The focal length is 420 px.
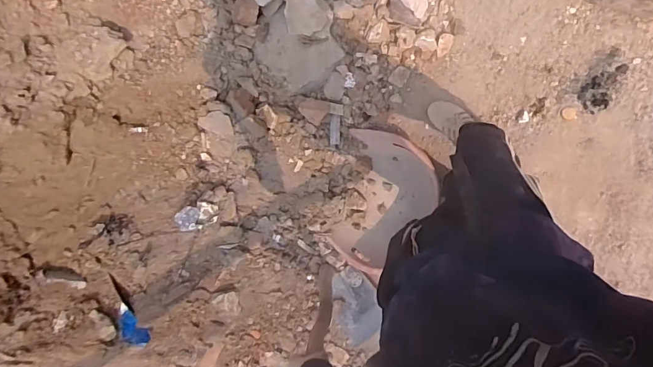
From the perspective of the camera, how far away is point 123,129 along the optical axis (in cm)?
144.1

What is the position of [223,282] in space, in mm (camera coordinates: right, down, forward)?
(-346, 339, 1521)

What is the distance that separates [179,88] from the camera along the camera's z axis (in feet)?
4.777

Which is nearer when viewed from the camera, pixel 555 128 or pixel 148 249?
pixel 555 128

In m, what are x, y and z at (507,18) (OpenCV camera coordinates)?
(0.577, -0.522, 1.228)

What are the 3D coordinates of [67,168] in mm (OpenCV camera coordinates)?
(-830, -55, 1439)

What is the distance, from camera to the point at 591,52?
1.160 metres

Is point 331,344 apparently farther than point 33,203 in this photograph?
Yes

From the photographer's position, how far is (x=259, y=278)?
1.560m

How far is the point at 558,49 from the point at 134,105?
1.387 m

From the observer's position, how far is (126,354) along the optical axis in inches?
56.61

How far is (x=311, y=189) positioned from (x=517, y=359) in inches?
49.23

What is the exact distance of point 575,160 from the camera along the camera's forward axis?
1235 mm

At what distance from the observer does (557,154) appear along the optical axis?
1253 millimetres

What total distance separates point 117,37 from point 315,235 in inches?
36.69

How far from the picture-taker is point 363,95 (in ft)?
4.647

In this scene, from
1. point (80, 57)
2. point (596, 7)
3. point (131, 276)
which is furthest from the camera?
point (131, 276)

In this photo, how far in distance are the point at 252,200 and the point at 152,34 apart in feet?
2.216

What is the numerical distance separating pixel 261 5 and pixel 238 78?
0.871 ft

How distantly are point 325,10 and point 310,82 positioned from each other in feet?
0.800

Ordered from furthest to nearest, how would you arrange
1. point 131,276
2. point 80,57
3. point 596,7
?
point 131,276 > point 80,57 > point 596,7

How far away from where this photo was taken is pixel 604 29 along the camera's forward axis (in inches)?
44.42

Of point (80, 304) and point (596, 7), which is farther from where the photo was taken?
point (80, 304)
